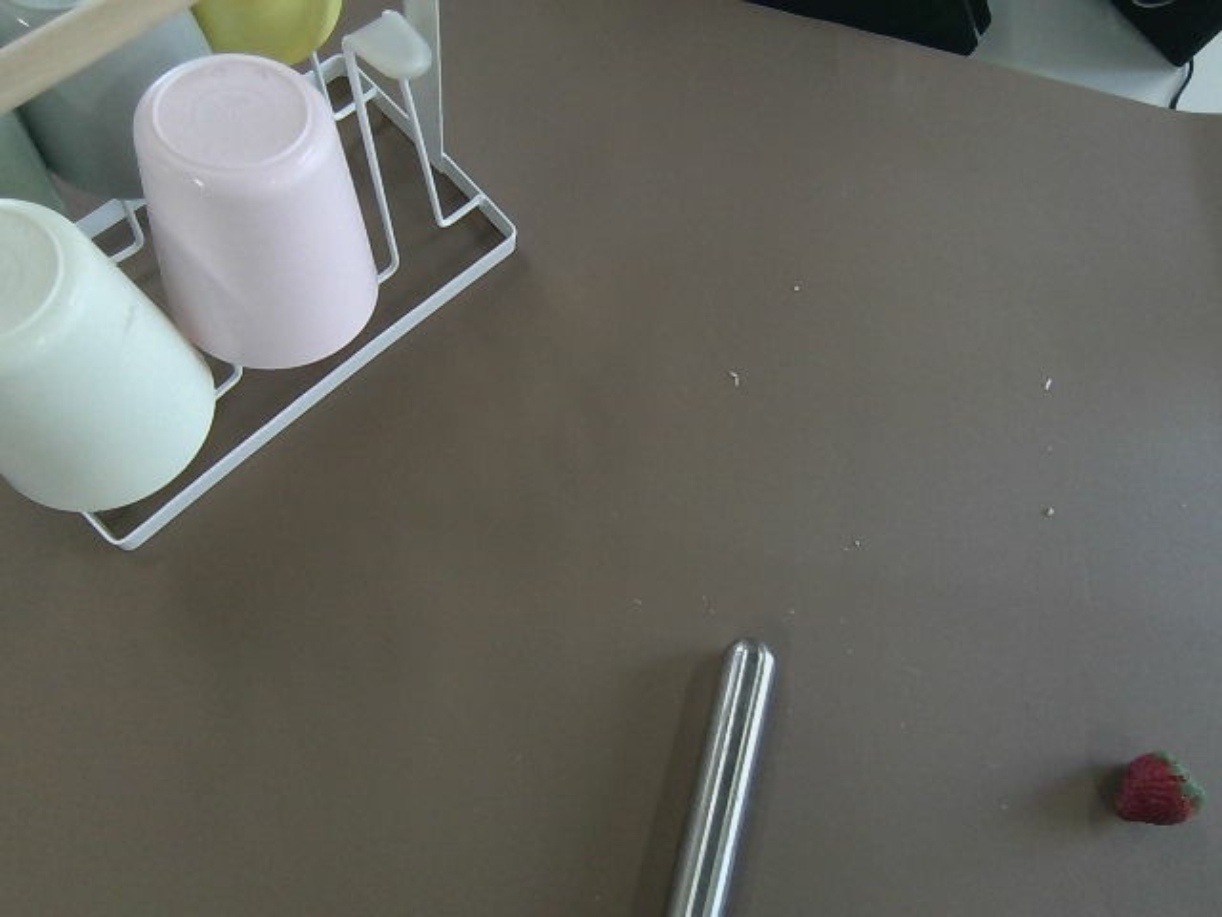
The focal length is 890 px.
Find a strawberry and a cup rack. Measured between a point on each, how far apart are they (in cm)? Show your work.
Strawberry: at (1156, 788), depth ≈ 39.2 cm
Cup rack: at (321, 394), depth ≈ 42.6 cm
Gap in the image plane ≈ 41.9 cm
Depth gap = 42.6 − 39.2 = 3.4 cm
Distance = √(gap in the image plane² + depth gap²) = √(41.9² + 3.4²) = 42.0 cm
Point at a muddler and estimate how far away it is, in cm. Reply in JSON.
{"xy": [720, 772], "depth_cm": 38.6}
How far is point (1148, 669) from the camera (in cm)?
44.1
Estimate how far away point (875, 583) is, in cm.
43.6
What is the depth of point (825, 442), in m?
0.458
